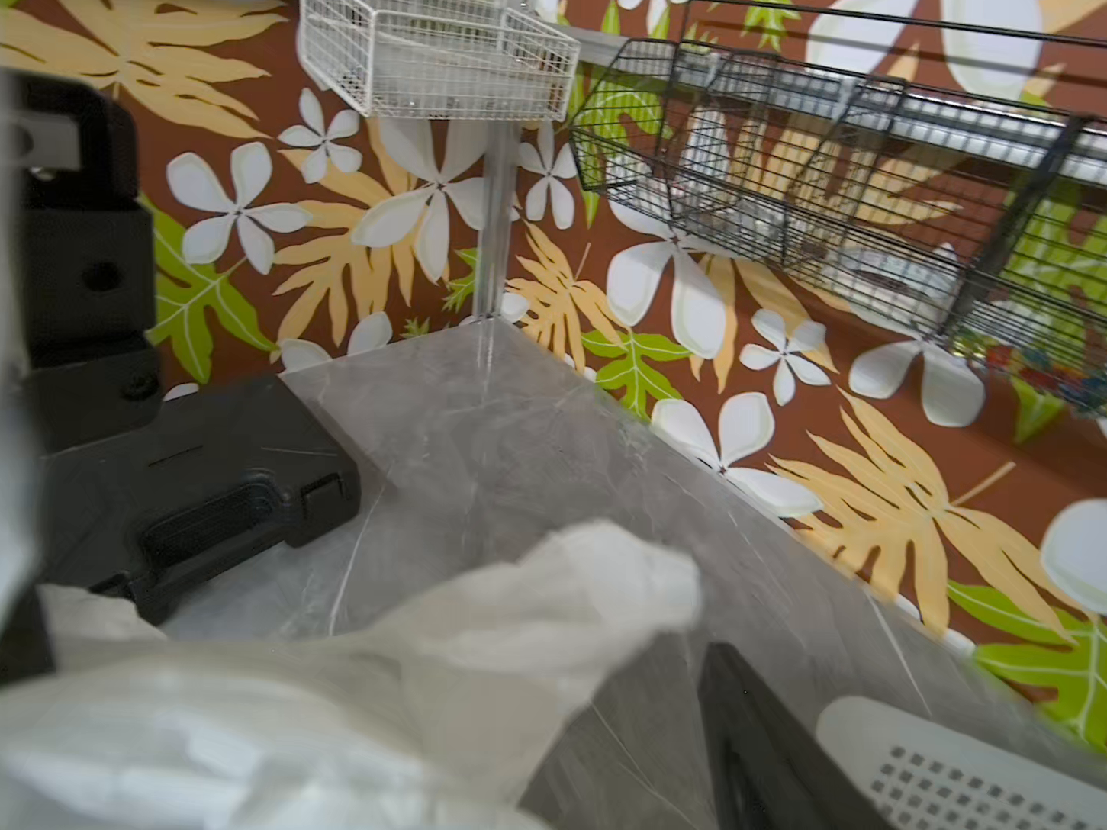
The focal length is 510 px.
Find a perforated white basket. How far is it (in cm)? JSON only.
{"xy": [415, 49], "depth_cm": 48.8}
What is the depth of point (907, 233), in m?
0.445
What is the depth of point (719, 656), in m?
0.089
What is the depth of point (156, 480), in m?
0.420
